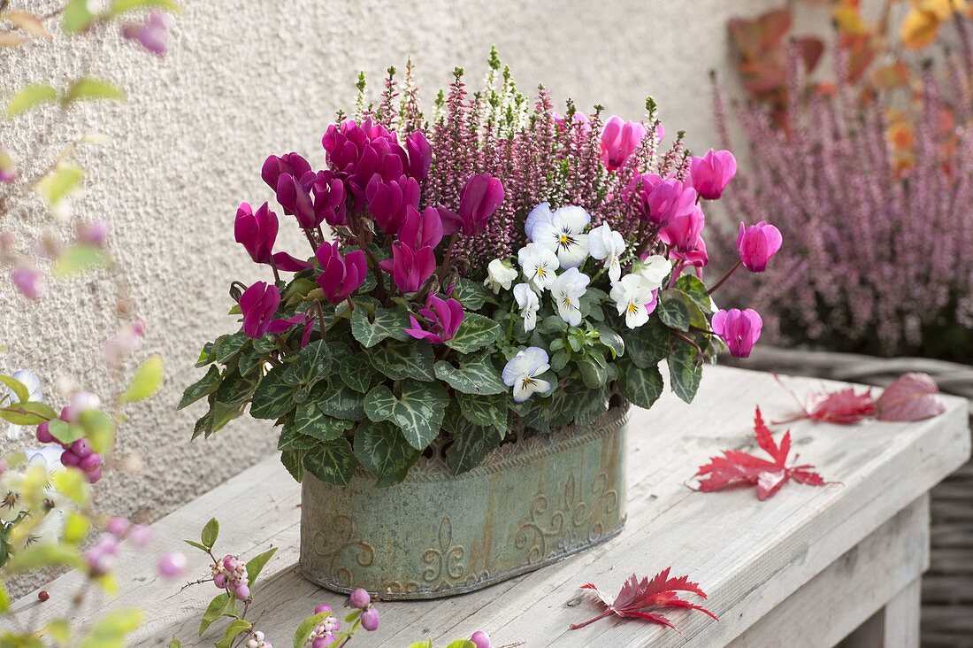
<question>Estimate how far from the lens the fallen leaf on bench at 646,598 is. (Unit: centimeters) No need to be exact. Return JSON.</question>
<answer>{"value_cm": 121}</answer>
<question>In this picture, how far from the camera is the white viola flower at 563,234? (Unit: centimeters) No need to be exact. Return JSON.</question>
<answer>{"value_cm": 121}</answer>
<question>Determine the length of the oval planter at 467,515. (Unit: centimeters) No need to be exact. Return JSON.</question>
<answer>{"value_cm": 25}</answer>
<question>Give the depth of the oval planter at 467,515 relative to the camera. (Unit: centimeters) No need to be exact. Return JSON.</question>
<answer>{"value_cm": 121}</answer>
